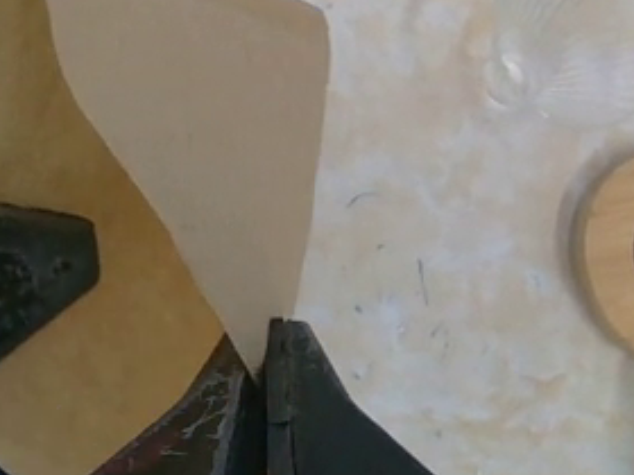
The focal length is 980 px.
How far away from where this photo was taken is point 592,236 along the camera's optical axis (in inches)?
20.75

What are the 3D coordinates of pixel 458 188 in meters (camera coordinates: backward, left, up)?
(-0.539, -0.077, 0.027)

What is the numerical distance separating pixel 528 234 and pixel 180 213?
1.419ft

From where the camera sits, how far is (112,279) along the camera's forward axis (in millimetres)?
150

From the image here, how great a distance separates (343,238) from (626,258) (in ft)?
0.502

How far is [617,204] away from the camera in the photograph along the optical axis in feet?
1.753

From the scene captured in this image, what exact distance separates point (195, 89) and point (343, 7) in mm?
412

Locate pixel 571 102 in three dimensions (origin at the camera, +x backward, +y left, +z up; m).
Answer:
(-0.567, -0.147, 0.078)

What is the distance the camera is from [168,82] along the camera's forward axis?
0.452 ft

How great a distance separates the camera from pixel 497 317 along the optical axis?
533 millimetres

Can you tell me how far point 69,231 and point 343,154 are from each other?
1.287 feet

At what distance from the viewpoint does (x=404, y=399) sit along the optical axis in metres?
0.512

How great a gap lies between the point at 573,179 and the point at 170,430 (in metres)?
0.491

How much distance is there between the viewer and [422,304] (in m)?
0.523

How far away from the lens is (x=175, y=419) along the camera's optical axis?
101 mm

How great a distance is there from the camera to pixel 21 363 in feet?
0.502

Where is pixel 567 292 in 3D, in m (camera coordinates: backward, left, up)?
(-0.546, -0.138, -0.030)
